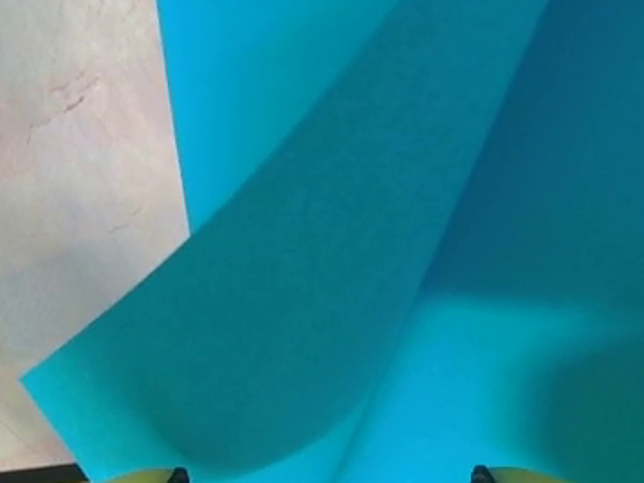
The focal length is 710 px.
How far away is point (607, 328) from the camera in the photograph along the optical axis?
84 mm

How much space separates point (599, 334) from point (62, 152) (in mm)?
120

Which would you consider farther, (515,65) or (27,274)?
(27,274)

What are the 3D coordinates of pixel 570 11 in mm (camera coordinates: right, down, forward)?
(26, -24, 73)

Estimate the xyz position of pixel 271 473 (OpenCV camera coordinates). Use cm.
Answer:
(-0.8, 3.9, 11.9)

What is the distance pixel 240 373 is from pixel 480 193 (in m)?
0.048

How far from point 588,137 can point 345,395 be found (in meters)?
0.056

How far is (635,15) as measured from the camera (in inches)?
2.75

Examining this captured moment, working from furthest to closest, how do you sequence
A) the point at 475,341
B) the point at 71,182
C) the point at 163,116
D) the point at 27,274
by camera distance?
the point at 27,274 → the point at 71,182 → the point at 163,116 → the point at 475,341

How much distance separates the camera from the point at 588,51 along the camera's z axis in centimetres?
7.4

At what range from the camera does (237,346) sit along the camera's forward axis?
11.0cm

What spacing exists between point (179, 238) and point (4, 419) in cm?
15.9

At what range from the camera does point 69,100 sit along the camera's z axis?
0.147 metres

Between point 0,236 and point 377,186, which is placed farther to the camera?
point 0,236

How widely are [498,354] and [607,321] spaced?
0.016 m

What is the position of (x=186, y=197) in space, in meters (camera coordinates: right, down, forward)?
(-0.024, -0.008, 0.127)

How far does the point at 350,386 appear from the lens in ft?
0.363

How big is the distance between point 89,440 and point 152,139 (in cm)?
5.5

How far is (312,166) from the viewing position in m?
0.099

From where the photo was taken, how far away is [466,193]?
9.0 centimetres

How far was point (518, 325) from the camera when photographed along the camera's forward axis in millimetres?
91

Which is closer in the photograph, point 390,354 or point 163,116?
point 390,354

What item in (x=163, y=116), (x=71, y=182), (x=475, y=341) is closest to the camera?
(x=475, y=341)
